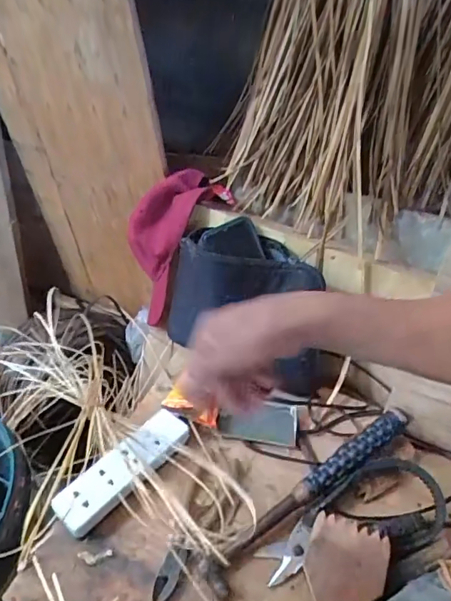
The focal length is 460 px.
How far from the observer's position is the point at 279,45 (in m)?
0.696

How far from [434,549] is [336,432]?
16.8 cm

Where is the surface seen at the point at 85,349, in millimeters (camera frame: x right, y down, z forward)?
(-205, 71, 676)

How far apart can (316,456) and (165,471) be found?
19.2 cm

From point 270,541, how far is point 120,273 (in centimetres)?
64.3

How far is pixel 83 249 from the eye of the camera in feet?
3.572

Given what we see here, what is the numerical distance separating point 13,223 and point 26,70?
1.115ft

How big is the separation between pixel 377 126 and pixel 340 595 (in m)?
0.580

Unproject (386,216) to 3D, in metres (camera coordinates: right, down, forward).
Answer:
(0.238, -0.124, 0.685)

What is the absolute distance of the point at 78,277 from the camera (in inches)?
45.75

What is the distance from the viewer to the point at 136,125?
82.0 centimetres

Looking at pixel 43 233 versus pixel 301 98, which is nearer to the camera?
pixel 301 98

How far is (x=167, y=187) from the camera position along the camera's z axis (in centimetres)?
71.8

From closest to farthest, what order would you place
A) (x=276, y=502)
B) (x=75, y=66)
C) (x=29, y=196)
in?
(x=276, y=502) < (x=75, y=66) < (x=29, y=196)

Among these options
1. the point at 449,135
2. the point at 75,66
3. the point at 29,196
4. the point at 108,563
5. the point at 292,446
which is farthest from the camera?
the point at 29,196

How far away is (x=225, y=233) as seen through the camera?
2.242 feet

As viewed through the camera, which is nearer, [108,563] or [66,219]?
[108,563]

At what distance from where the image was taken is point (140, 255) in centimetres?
73.0

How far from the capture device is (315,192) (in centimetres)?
69.3

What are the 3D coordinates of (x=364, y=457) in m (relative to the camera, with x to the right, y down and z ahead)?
(0.165, 0.186, 0.551)

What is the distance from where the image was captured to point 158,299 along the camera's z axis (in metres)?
0.741

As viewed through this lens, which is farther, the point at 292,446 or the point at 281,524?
the point at 292,446

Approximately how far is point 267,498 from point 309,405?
13.7 cm
